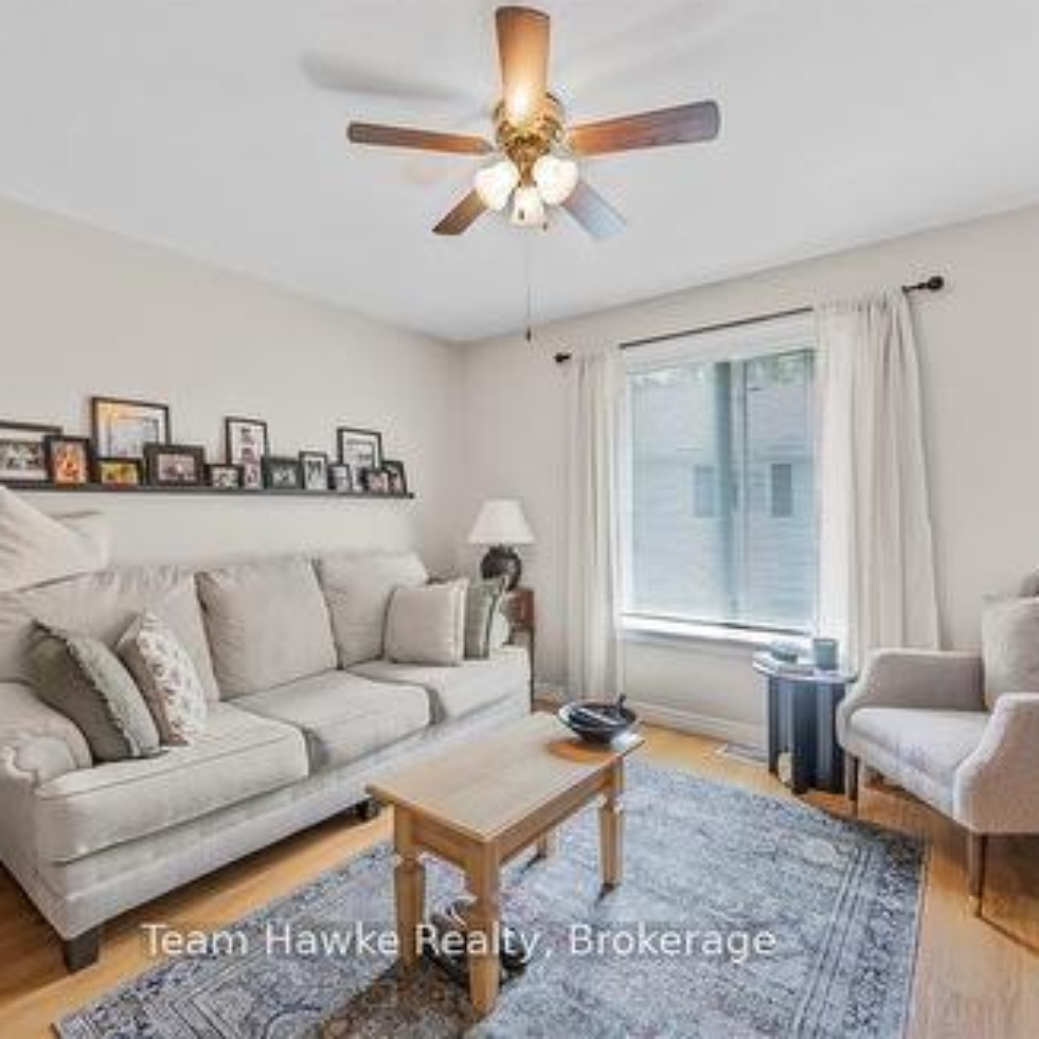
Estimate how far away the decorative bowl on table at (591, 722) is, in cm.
204.9
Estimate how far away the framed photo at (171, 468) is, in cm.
290.1
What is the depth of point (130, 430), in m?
2.760
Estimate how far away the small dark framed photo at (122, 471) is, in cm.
270.7
